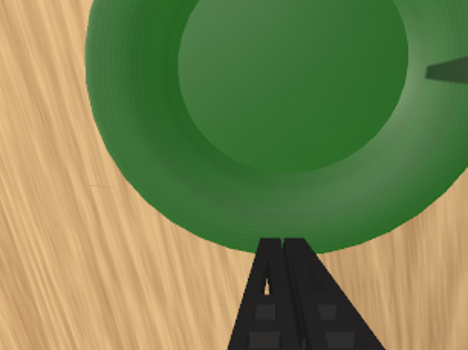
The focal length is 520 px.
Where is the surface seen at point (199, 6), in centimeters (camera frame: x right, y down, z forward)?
(-1.6, -7.8, 23.4)

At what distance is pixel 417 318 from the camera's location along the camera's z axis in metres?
0.320

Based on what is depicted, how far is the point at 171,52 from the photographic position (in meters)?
0.242

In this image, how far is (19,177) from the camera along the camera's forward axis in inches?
10.81

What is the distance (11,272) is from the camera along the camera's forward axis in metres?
0.300

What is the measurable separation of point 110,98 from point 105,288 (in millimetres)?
121

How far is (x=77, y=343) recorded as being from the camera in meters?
0.323

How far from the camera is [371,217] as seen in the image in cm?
27.3

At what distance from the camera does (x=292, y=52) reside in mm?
245

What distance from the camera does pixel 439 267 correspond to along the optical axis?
0.305m

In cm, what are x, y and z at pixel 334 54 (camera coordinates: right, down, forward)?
(4.8, -5.8, 24.6)

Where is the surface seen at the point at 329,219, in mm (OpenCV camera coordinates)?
(49, 22, 275)

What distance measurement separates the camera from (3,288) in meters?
0.305
